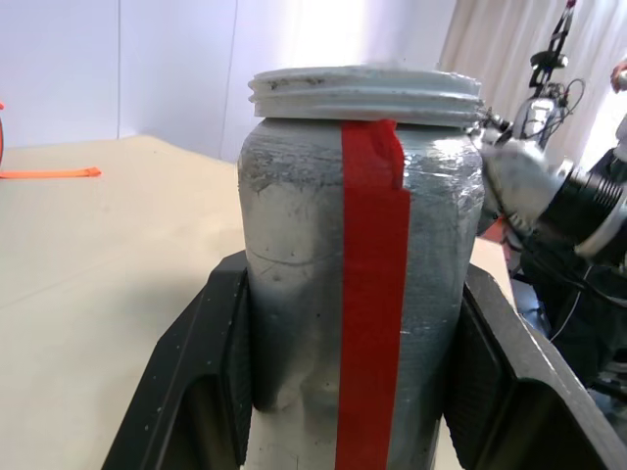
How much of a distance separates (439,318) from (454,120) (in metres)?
0.034

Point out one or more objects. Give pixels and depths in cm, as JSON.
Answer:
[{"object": "jar", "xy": [294, 273], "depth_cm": 6.5}]

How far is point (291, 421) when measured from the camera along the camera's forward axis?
7.4 cm

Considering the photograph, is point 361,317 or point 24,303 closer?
point 361,317

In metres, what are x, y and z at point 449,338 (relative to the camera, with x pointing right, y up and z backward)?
(0.024, -0.018, -0.069)

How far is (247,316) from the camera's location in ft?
0.247

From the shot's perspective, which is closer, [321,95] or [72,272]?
[321,95]

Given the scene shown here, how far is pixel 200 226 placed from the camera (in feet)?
1.589

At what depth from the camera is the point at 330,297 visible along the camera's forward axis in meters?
0.063

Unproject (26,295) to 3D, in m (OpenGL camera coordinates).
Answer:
(-0.229, -0.047, -0.303)

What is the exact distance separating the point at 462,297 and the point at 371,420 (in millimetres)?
28

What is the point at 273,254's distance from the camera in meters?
0.067

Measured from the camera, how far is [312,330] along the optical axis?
6.6 centimetres

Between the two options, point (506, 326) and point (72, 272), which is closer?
point (506, 326)

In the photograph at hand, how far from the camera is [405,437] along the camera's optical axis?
0.071 meters

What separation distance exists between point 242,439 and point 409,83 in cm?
6.7

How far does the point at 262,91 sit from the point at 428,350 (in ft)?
0.174

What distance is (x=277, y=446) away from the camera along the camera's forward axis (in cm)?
7.7
